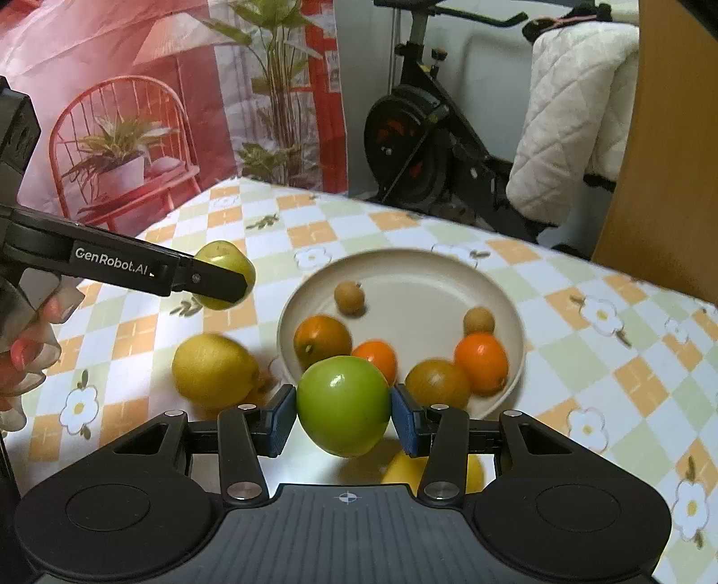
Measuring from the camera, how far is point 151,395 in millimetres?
255

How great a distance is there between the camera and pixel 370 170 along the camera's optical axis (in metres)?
1.388

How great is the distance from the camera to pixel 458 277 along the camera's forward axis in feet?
1.001

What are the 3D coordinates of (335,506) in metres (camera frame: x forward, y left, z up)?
(0.053, 0.002, -0.034)

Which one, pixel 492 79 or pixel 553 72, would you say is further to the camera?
pixel 492 79

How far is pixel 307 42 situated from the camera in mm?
760

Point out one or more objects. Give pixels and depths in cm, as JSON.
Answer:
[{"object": "red plant poster", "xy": [135, 112], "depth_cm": 63.5}, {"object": "white quilted blanket", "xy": [578, 117], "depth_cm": 44.2}, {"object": "exercise bike", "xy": [418, 148], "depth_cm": 107.9}, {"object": "lemon", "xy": [213, 370], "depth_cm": 21.8}, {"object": "counter", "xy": [583, 359], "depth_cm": 24.3}, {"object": "round beige plate", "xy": [430, 273], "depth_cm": 31.8}]

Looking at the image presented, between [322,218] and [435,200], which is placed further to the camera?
[435,200]

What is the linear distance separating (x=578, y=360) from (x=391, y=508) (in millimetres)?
278

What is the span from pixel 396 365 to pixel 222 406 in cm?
13.2

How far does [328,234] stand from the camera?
41.2 centimetres

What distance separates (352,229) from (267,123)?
70.4 cm

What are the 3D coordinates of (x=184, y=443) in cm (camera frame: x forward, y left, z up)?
(7.5, 4.2, -3.3)

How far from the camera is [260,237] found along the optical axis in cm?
41.8

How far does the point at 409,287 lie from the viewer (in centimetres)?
31.5

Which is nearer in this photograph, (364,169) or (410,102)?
(410,102)

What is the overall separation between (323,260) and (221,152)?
72.6 cm

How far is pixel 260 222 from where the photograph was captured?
0.449 metres
